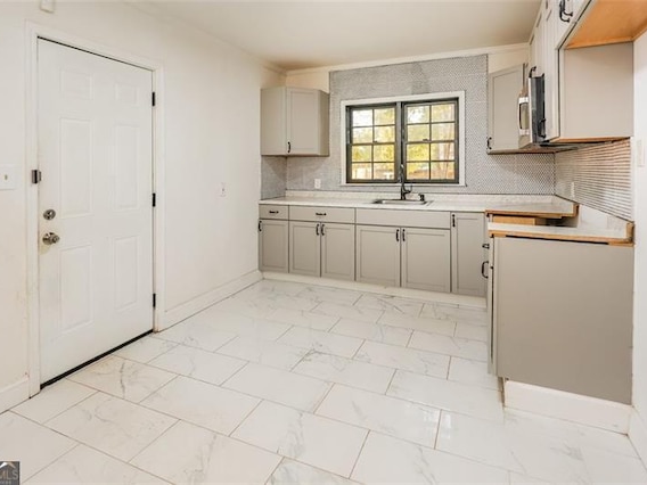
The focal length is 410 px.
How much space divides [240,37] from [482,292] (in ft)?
10.6

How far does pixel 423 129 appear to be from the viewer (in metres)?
4.63

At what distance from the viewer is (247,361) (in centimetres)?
273

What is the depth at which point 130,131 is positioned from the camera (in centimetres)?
291

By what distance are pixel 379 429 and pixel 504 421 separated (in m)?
0.63

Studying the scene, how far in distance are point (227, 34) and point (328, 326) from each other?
2.73m

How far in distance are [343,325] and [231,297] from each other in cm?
130

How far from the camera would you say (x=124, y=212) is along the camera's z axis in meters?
2.91

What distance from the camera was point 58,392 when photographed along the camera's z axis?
232 cm

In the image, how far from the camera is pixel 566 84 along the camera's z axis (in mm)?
2114

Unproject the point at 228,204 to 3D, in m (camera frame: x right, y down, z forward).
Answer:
(-0.96, -0.38, 4.13)

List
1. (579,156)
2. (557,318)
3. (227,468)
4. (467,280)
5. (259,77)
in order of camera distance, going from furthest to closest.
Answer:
(259,77) → (467,280) → (579,156) → (557,318) → (227,468)

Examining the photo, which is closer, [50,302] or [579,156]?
[50,302]

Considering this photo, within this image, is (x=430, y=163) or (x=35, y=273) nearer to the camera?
(x=35, y=273)

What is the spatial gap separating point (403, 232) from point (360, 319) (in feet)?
3.44

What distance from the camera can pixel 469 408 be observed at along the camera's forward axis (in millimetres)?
2202

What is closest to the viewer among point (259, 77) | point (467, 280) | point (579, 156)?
point (579, 156)

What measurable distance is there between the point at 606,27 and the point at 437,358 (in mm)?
2023

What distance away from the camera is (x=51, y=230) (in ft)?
7.83

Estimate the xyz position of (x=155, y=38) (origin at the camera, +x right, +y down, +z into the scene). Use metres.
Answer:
(-1.26, -1.54, 3.08)

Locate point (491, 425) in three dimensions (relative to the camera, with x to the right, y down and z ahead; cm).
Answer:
(82, 89, 205)

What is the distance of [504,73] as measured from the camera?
3819 mm

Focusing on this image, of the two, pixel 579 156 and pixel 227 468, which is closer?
pixel 227 468
